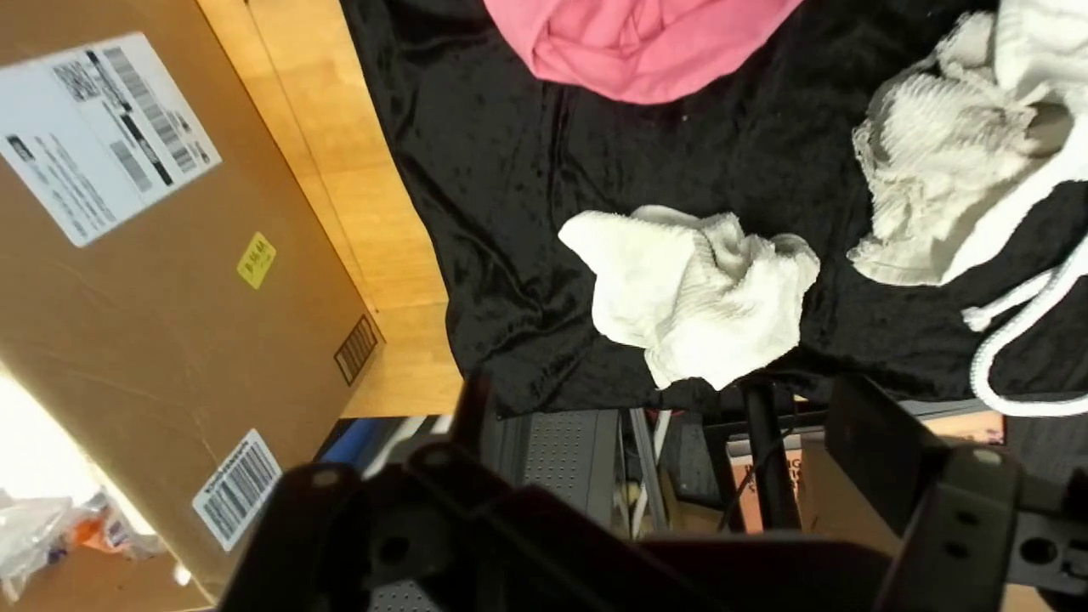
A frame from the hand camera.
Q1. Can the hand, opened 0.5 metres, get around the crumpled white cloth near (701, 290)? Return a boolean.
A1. true

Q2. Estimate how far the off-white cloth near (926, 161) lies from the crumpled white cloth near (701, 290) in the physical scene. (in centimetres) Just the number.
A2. 18.0

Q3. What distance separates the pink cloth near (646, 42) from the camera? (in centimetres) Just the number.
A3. 45.3

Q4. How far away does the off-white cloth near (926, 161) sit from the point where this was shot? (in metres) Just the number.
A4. 0.422

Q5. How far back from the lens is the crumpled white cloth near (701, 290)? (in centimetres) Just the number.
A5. 51.5

